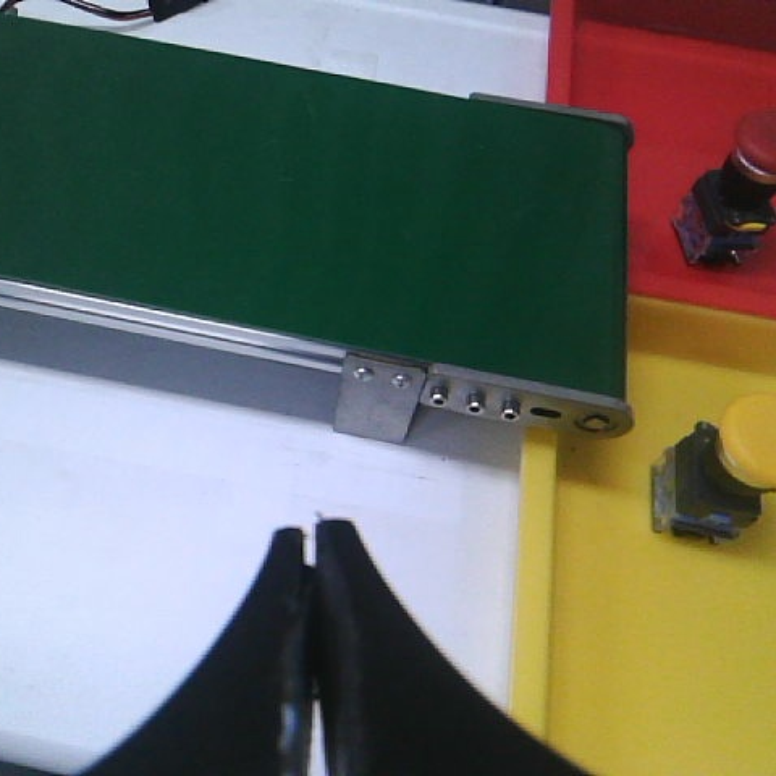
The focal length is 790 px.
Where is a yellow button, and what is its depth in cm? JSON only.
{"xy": [773, 443], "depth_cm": 29.4}
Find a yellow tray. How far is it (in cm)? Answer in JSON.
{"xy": [676, 662], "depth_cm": 32.6}
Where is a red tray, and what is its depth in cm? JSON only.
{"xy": [679, 65], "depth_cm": 50.8}
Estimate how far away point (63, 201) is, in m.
0.343
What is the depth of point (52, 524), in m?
0.345
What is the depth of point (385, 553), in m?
0.346
